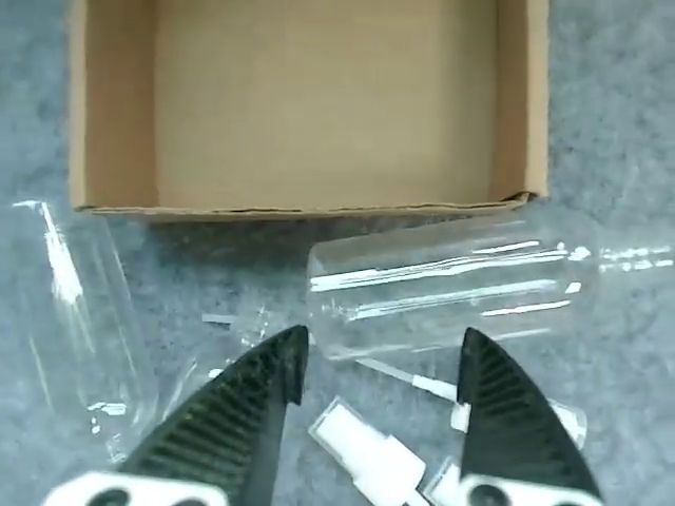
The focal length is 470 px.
What is the distance between the camera and the spot at pixel (45, 440) (m)? Roughly is fine. Number only. 0.21
Give the range difference of the spot at pixel (27, 454) relative to the spot at pixel (267, 373). Measure in m. Roughly is fine. Number only. 0.11
How far does the camera sit from the box at (316, 94) (m)? Roughly is fine. Number only. 0.19
I need to know: is the spot at pixel (465, 249) over 0.3 m from the camera? no
Would the spot at pixel (296, 127) be more than 0.1 m from the camera in this shot? yes
the depth at the spot at pixel (63, 245) (m)? Roughly is fine. Number only. 0.22
